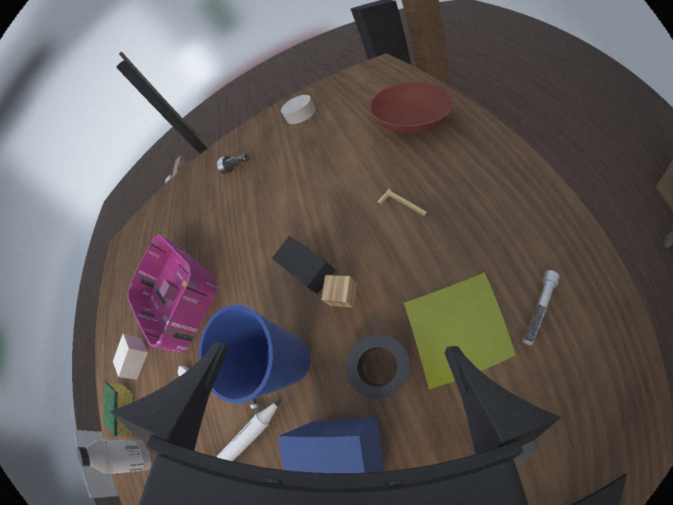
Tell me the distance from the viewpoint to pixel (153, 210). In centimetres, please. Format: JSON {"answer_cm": 46.7}
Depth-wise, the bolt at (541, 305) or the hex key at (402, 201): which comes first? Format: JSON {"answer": "bolt"}
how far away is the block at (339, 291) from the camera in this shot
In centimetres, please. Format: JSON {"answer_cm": 21.0}
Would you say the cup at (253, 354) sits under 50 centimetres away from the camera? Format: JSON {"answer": true}
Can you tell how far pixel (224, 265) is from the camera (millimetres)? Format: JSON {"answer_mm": 303}
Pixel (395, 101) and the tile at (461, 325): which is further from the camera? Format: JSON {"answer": "pixel (395, 101)"}
